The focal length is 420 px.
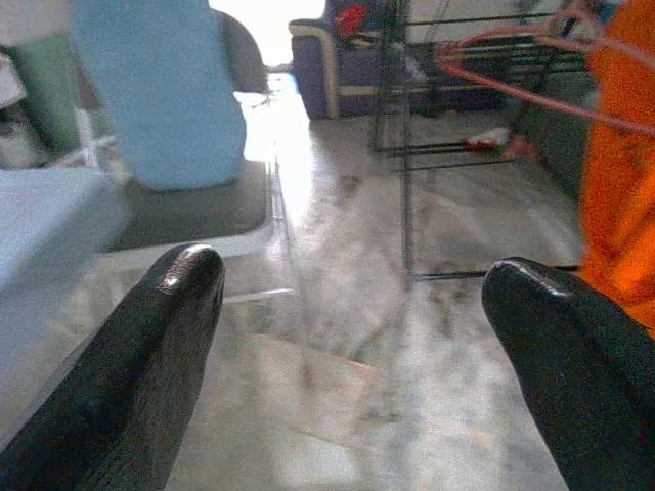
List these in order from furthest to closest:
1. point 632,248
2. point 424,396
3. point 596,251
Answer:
1. point 424,396
2. point 596,251
3. point 632,248

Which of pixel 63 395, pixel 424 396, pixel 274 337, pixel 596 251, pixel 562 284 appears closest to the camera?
pixel 63 395

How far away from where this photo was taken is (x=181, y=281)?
0.261ft

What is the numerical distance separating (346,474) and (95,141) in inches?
34.92

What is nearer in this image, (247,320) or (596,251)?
(596,251)

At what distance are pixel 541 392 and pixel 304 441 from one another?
90.4 centimetres

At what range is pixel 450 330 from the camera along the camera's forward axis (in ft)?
3.58

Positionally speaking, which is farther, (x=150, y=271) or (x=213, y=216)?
(x=213, y=216)

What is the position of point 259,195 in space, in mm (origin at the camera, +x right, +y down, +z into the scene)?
(-156, -106, 902)

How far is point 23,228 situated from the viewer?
266mm

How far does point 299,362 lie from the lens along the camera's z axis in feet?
3.41

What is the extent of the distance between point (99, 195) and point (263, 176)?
0.66m

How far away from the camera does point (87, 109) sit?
89.5 cm

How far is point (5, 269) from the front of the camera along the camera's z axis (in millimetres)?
242

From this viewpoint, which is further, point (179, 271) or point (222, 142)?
point (222, 142)

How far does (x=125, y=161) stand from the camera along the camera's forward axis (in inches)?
34.95

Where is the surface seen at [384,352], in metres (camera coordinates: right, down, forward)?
(0.131, 0.270, 1.050)

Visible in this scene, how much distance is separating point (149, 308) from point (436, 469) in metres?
0.91

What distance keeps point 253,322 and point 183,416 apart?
1099 millimetres

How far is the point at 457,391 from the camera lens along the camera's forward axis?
0.96 meters

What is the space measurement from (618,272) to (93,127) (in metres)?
1.08

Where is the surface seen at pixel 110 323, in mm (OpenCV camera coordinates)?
(-36, 13, 68)

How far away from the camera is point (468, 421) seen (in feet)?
2.95
